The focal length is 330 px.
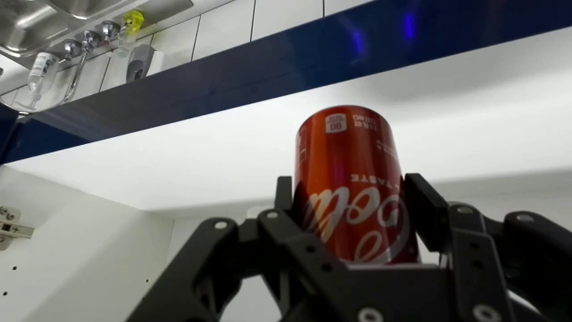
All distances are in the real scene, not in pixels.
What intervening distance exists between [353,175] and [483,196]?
395 mm

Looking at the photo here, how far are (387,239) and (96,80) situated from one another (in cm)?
126.9

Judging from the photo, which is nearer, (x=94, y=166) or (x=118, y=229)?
(x=94, y=166)

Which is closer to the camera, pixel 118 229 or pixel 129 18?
pixel 118 229

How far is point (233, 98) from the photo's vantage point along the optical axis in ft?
0.957

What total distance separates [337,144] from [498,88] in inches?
6.54

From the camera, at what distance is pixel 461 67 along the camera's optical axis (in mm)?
226

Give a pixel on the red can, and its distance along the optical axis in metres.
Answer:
(350,152), 0.151 metres

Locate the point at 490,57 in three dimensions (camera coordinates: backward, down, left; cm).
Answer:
(-21.6, -6.6, -13.3)

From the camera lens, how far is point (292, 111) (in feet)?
0.936

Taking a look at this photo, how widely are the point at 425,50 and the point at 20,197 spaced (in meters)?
0.536

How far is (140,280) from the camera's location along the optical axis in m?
0.595

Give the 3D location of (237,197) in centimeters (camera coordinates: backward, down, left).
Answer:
(-51.7, 6.3, 8.1)

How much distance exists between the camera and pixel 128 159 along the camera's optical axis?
402 millimetres

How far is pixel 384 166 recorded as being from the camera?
15.0 centimetres

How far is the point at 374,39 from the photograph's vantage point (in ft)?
0.820

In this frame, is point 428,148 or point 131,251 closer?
point 428,148

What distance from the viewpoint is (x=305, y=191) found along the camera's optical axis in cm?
15.1
